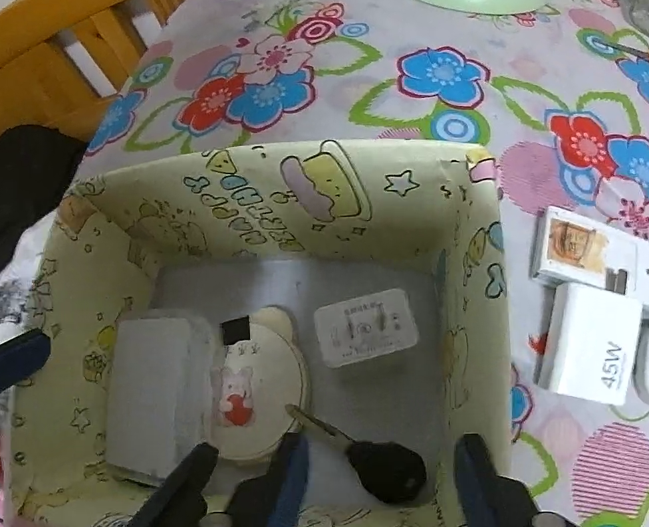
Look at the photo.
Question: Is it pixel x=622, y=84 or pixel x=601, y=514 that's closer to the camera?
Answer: Pixel x=601, y=514 is in front.

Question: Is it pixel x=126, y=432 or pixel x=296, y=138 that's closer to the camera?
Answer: Pixel x=126, y=432 is in front.

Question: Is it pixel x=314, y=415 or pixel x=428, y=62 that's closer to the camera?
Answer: Pixel x=314, y=415 is in front.

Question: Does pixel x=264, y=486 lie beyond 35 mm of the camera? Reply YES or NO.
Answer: YES.

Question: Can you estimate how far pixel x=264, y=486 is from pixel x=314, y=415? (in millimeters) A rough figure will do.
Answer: Approximately 118 mm.

